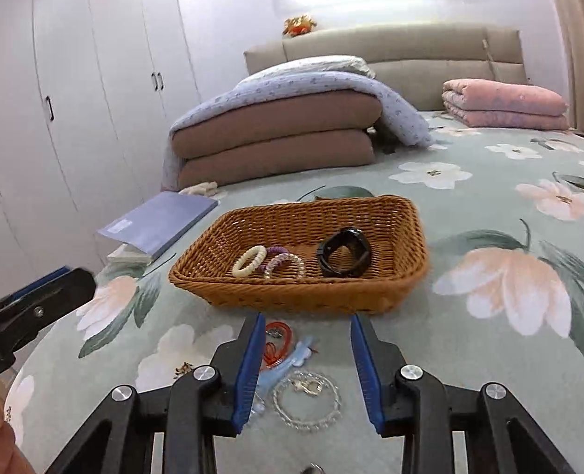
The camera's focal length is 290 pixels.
Depth-wise, point [269, 440] or point [340, 376]: which comes first? Tell me briefly. Answer: Point [269, 440], it seems.
Say the depth of point [485, 73]. Measure in centimeters. Tell me briefly. Answer: It's roughly 124.4 cm from the lens.
Give me the range from the camera to point [292, 71]. Measure in centimeters. Tell me briefly. Answer: The depth is 117.4 cm.
how far apart point [340, 376] and point [292, 71]
Measure in centimeters. Tell me briefly. Answer: Looks like 130.5 cm.
What depth would a depth sensor at the camera report for point [502, 279]? Measure in centimeters. Tell me briefly. Answer: Estimated at 25.9 cm.
Roughly how far is point [269, 440] from point [502, 279] in the actual scene? Measure in centimeters. Tell me briefly. Answer: ~29.2 cm
farther from camera: point [353, 17] or point [196, 143]? Tell me briefly. Answer: Point [353, 17] is farther.
How distant is point [485, 73] from point [353, 17]? Measure in centimeters. Tell me briefly. Answer: My estimate is 91.4 cm.
